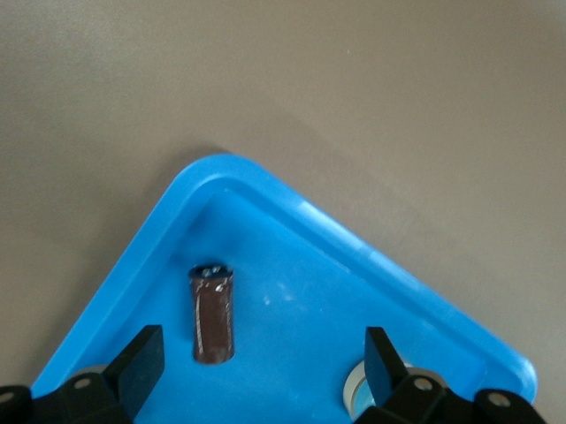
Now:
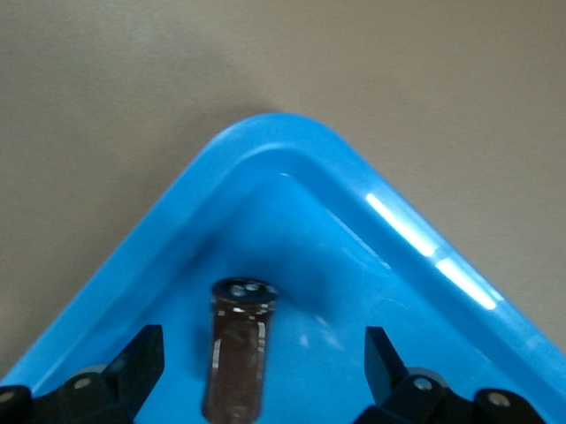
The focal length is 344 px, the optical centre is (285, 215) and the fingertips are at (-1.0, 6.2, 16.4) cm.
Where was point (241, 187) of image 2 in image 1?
[200, 202]
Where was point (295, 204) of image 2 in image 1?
[239, 209]
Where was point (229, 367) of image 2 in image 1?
[207, 323]
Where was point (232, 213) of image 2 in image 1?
[196, 220]
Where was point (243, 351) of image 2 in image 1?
[215, 312]
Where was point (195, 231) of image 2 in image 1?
[172, 237]
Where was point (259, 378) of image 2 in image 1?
[229, 329]
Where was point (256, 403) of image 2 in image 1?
[230, 346]
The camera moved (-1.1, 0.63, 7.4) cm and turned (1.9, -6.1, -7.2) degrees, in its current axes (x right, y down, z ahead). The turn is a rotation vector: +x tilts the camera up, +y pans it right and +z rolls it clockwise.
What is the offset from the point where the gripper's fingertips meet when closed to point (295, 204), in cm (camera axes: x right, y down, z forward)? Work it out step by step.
Match in image 1: (239, 209)
Lens distortion: small
Without the rotation = (239, 209) rotated by (-1.9, 6.1, 7.2) degrees = (276, 217)
Disparity in x = 276 − 295 = -19 px
Pixels from centre = 276 − 285 = -9 px
Depth = (focal length × move right − pixels from centre × move ahead) ÷ disparity = (344 × (-1.1) − (-9) × 7.4) ÷ (-19) = (-378.4 − (-66.6)) ÷ (-19) = -311.8 ÷ (-19) = 16.4 cm
Right of the camera = (x − centre x) × depth ÷ focal length = (295 − 285) × 16.4 ÷ 344 = 0.5 cm
Down from the camera = (y − centre y) × depth ÷ focal length = (204 − 215) × 16.4 ÷ 344 = -0.5 cm
From the fingertips = (right, down, depth) − fingertips = (0.5, -0.5, 16.4) − (-1.0, 6.2, 16.4) = (1.5, -6.7, 0.0) cm
Between the fingers? no
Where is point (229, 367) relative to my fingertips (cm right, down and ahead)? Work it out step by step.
Match in image 1: (207, 323)
Lens distortion: small
Without the rotation = (207, 323) rotated by (-1.9, 6.1, 7.2) degrees = (231, 325)
Disparity in y = 325 − 367 = -42 px
Pixels from centre = 325 − 215 = 110 px
Depth = (focal length × move down − pixels from centre × move ahead) ÷ disparity = (344 × 0.63 − 110 × 7.4) ÷ (-42) = (216.72 − 814) ÷ (-42) = -597.28 ÷ (-42) = 14.2 cm
Right of the camera = (x − centre x) × depth ÷ focal length = (229 − 285) × 14.2 ÷ 344 = -2.3 cm
Down from the camera = (y − centre y) × depth ÷ focal length = (367 − 215) × 14.2 ÷ 344 = 6.3 cm
From the fingertips = (right, down, depth) − fingertips = (-2.3, 6.3, 14.2) − (-1.0, 6.2, 16.4) = (-1.3, 0.1, -2.2) cm
Between the fingers? yes
